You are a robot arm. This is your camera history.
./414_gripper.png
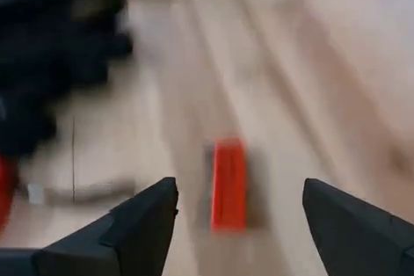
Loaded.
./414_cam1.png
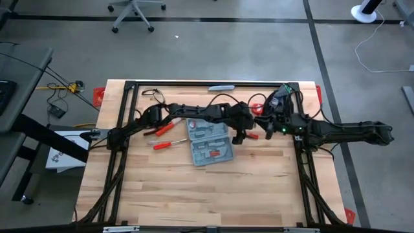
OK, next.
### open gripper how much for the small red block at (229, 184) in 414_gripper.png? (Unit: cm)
approximately 1.9 cm

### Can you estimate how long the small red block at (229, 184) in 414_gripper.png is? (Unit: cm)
approximately 5.4 cm

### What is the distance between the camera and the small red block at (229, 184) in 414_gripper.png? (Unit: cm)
approximately 15.8 cm

